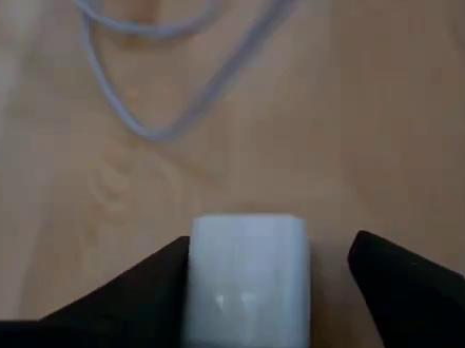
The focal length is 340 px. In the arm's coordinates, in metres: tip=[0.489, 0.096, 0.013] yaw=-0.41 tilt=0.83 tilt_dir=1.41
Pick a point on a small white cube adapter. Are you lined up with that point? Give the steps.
Small white cube adapter: at (249, 278)
Spot straight below the gripper: (275, 249)
Offset right in the image: about -0.004 m
Offset up in the image: about -0.013 m
Image right, in the arm's axes = (cos(yaw), sin(yaw)) = (cos(-0.41), sin(-0.41)) = (0.917, -0.399)
Image up, in the arm's axes = (-sin(yaw), cos(yaw)) = (0.399, 0.917)
Move = offset right * image right + offset up * image up = -0.004 * (0.917, -0.399) + (-0.013) * (0.399, 0.917) = (-0.009, -0.010) m
New position = tip + move = (0.489, 0.096) + (-0.009, -0.010) = (0.480, 0.086) m
Distance to move = sqrt((-0.009)^2 + (-0.010)^2) = 0.013 m
Lined up (within 0.02 m)? 0.013 < 0.02, so yes
